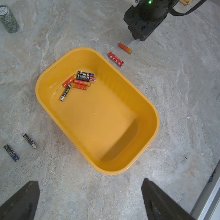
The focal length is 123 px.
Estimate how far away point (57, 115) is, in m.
0.296
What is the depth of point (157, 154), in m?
0.281
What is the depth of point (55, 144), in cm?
28.2
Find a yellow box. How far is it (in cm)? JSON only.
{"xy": [155, 118], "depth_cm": 23.7}
